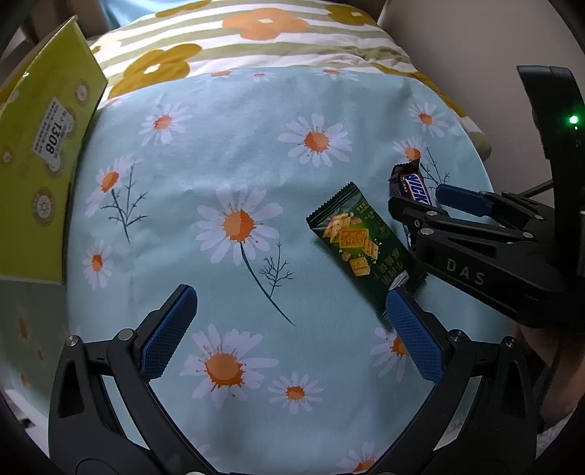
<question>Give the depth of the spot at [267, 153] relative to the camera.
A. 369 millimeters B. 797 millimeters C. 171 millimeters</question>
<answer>C. 171 millimeters</answer>
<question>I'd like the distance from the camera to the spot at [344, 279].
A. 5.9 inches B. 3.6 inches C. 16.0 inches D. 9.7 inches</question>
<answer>A. 5.9 inches</answer>
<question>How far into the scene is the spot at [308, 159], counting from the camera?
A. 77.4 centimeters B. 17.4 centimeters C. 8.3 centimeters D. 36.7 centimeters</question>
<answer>B. 17.4 centimeters</answer>
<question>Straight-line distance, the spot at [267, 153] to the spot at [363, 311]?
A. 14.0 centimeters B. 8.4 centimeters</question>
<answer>A. 14.0 centimeters</answer>
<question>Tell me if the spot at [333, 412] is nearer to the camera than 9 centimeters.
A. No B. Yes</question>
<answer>A. No</answer>
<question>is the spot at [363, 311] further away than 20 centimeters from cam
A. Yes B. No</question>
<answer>B. No</answer>
